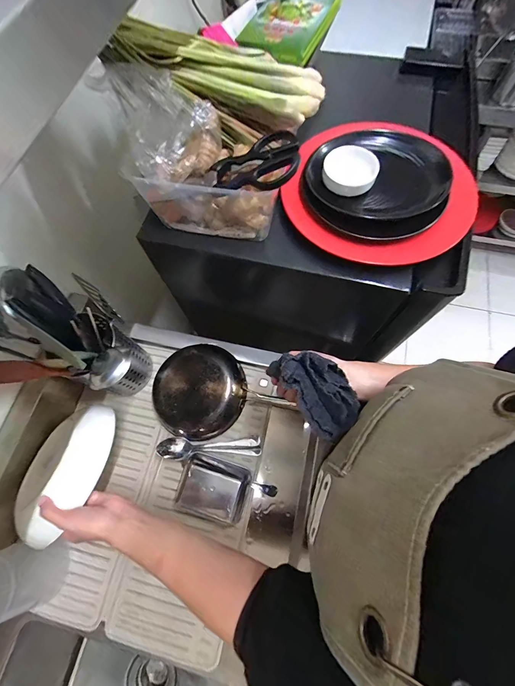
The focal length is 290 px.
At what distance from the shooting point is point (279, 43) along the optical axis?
0.461m

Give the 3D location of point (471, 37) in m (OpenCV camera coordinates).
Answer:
(0.881, -1.261, 1.211)

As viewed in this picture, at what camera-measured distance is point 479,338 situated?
5.347ft

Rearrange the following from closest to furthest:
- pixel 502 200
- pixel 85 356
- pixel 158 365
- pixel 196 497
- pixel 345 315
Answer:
pixel 85 356 → pixel 196 497 → pixel 345 315 → pixel 158 365 → pixel 502 200

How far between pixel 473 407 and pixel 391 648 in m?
0.175

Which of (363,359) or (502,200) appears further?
(502,200)

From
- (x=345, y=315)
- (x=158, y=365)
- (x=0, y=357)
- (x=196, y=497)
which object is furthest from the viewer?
(x=158, y=365)

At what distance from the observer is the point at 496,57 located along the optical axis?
0.981 meters

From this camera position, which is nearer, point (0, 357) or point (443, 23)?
point (0, 357)

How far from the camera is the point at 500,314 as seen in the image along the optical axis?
5.125ft

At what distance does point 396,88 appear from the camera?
608 mm

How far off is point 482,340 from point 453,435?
1.764 metres

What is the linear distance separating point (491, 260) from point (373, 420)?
1.883 meters

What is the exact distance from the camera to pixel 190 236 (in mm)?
444

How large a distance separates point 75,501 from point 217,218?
461mm

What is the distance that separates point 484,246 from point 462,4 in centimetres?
100.8

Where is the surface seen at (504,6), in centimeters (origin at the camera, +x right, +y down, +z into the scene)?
(98.5, -134.3, 117.3)

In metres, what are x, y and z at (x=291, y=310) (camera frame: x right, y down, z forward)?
(0.076, -0.074, 0.666)

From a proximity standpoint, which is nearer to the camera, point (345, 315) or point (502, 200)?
point (345, 315)

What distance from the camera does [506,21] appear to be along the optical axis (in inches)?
46.90

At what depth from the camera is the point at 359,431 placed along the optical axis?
0.302 meters

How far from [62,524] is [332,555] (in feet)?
1.216

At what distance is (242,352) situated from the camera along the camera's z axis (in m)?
0.657
